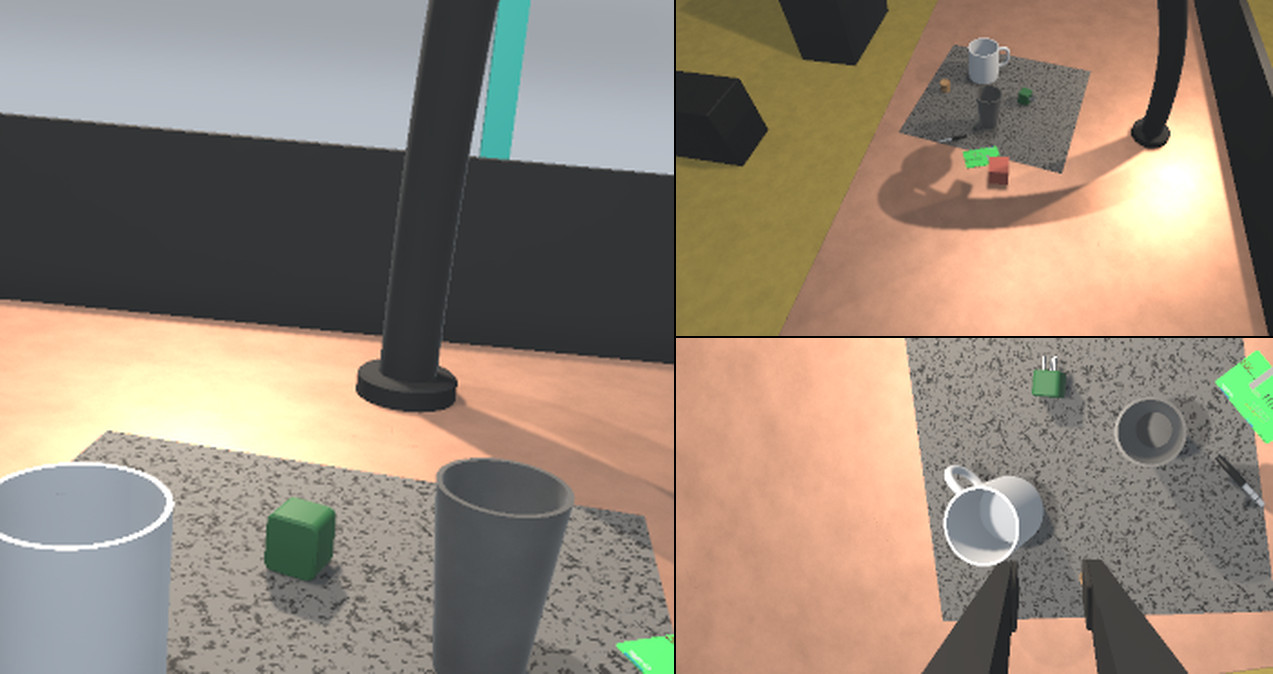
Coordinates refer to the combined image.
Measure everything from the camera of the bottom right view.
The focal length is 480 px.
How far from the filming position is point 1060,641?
1.959 feet

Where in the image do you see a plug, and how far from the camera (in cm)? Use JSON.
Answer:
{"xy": [1239, 478], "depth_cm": 47.4}

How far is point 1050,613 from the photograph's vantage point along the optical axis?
1.951 feet

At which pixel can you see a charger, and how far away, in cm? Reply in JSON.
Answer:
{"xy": [1048, 380], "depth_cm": 51.1}

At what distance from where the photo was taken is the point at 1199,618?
20.71 inches

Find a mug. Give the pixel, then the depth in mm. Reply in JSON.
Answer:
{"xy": [988, 516], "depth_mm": 601}

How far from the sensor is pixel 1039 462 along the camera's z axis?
0.568 meters

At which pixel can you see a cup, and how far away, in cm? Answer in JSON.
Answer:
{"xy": [1150, 431], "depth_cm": 50.7}

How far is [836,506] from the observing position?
27.21 inches

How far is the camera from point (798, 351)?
676 mm

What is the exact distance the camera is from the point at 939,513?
2.071 feet

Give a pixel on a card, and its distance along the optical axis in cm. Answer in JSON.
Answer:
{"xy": [1262, 397], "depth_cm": 45.8}
